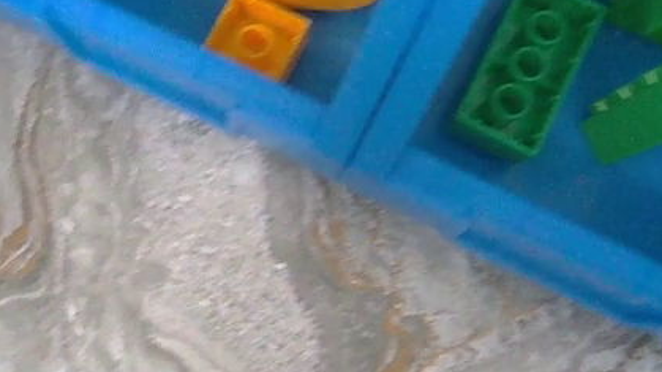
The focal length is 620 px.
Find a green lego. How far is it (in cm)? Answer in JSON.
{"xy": [550, 26], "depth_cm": 23.2}
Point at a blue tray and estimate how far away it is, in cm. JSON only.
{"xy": [648, 236], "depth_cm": 23.7}
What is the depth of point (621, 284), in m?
0.186
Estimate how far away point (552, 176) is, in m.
0.242
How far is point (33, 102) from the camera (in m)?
0.259
